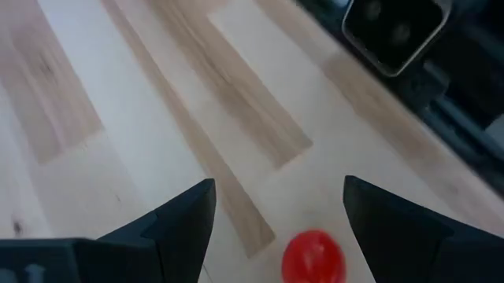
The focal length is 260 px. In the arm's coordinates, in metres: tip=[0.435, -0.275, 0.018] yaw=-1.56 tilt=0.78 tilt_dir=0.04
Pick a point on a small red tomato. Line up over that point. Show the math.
Small red tomato: at (313, 259)
Spot straight below the gripper: (276, 197)
Error right in the picture ≈ 0.013 m
Error up in the picture ≈ -0.028 m
Picture right, in the arm's axes = (cos(yaw), sin(yaw)) = (cos(-1.56), sin(-1.56)) = (0.011, -1.000)
Picture up, in the arm's axes = (-sin(yaw), cos(yaw)) = (1.000, 0.011)
Move = error right * picture right + error up * picture up = 0.013 * (0.011, -1.000) + (-0.028) * (1.000, 0.011) = (-0.028, -0.013) m
New position = tip + move = (0.435, -0.275) + (-0.028, -0.013) = (0.407, -0.288) m
Length of the move = sqrt((-0.028)^2 + (-0.013)^2) = 0.031 m
Lined up to begin with (within 0.02 m)? 0.031 >= 0.02, so no
